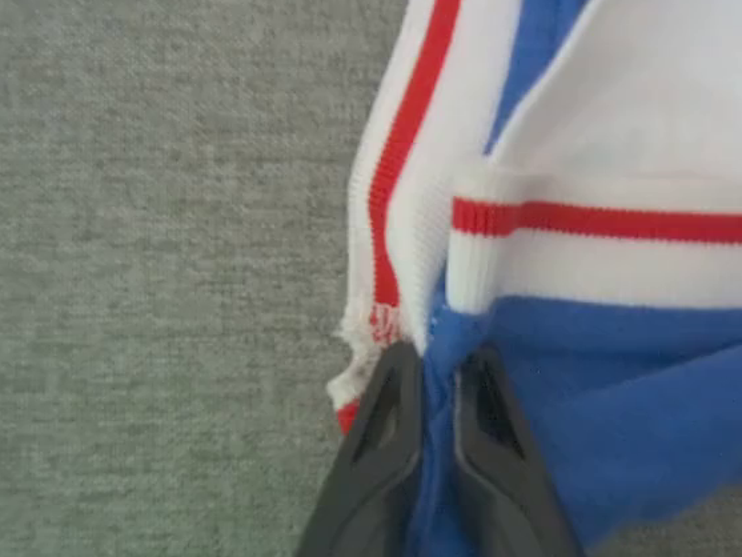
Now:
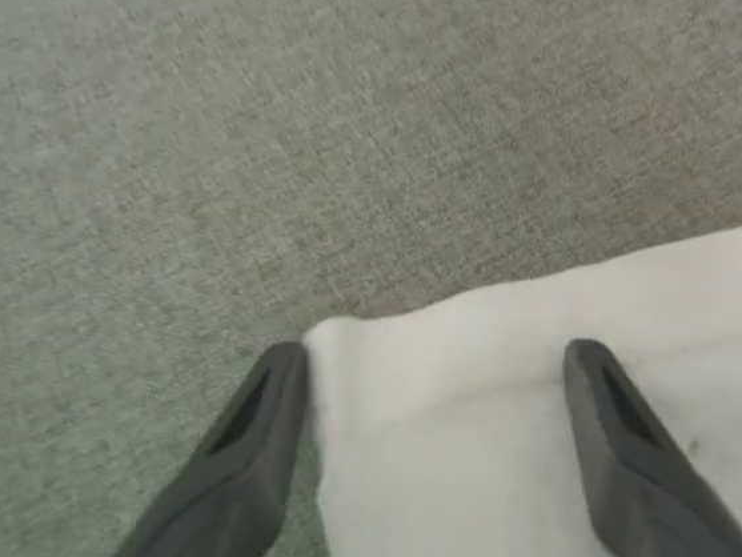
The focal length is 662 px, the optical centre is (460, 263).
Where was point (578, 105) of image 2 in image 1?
out of view
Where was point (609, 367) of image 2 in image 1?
on the gripper
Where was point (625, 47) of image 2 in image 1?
out of view
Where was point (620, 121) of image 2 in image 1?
out of view
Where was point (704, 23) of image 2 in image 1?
out of view
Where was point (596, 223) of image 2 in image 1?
out of view
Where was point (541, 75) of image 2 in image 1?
out of view
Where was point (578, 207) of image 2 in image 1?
out of view
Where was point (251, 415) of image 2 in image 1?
on the gripper
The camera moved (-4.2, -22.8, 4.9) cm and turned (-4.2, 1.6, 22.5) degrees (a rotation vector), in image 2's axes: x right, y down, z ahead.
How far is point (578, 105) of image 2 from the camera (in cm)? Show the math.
Match in image 1: out of view, so can't triangulate
Estimated depth ≈ 13.3 cm
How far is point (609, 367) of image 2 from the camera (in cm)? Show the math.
Match in image 1: it moves with the camera, so can't triangulate
Estimated depth ≈ 9.8 cm
